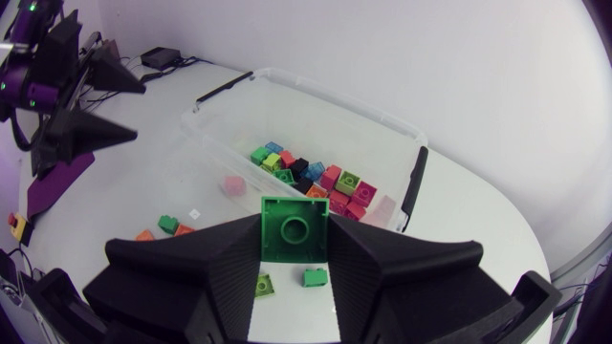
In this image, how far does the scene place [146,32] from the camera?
87.5 centimetres

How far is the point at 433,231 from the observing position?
0.344 meters

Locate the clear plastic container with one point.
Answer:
(324,97)

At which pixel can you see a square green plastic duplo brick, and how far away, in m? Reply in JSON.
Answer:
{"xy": [295, 227], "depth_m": 0.098}

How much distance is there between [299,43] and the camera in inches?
21.40

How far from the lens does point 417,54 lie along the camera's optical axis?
1.304ft

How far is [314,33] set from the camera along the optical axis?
0.502 metres

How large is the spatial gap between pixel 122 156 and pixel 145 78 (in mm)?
452

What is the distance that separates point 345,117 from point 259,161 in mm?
176

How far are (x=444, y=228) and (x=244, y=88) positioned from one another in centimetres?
45.2

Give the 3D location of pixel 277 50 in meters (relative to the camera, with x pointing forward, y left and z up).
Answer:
(0.593, 0.059, 0.334)

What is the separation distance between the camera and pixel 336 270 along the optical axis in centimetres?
7.8

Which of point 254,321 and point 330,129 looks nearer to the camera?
point 254,321

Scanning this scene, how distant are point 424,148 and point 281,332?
0.303 meters

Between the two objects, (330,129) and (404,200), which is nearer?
(404,200)

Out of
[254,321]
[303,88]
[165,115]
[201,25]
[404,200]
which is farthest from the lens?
[201,25]

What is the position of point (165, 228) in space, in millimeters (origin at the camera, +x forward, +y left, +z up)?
(293, 212, -109)

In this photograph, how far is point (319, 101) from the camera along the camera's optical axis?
0.322 m

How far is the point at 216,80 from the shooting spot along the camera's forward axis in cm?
66.7
